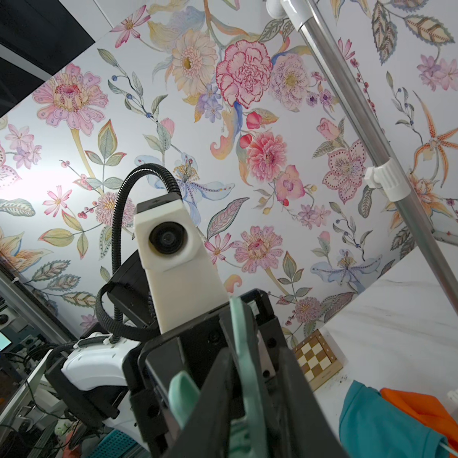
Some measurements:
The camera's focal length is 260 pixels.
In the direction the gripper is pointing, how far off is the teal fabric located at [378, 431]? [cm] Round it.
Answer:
14 cm
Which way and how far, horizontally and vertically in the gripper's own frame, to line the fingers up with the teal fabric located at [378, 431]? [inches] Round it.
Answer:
7 in to the right and 13 in down
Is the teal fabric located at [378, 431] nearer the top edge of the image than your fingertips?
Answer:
no
